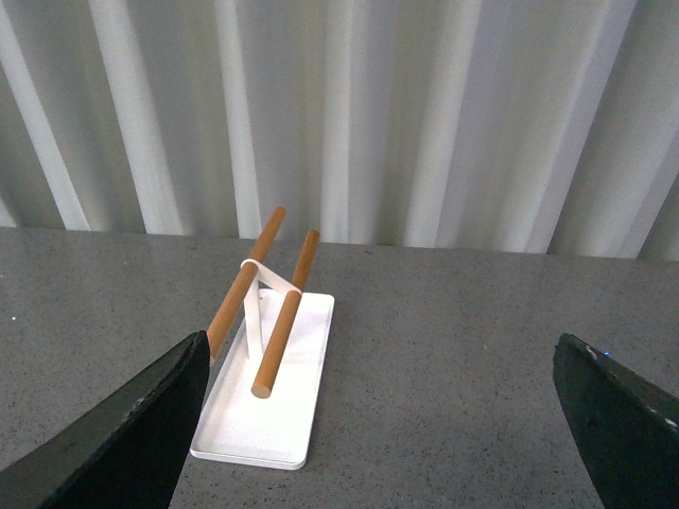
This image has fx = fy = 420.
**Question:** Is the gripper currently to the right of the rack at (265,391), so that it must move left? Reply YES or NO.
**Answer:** YES

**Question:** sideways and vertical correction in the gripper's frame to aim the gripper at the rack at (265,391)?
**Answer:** It's 0.062 metres left and 0.166 metres down.

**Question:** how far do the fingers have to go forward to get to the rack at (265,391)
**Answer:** I'd say 0.141 metres.

